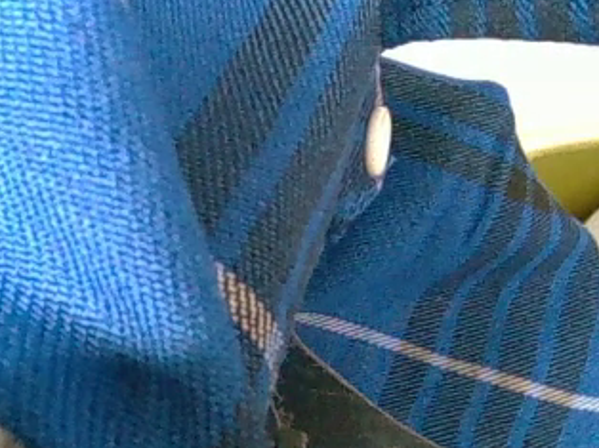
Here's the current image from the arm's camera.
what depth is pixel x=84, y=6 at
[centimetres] roughly 6.0cm
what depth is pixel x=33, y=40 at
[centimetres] roughly 5.9cm
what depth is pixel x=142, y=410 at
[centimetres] roughly 6.0cm
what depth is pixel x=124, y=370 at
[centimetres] roughly 6.0cm
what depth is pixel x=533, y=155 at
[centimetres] roughly 52.3cm
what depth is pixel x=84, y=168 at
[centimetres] roughly 6.1cm
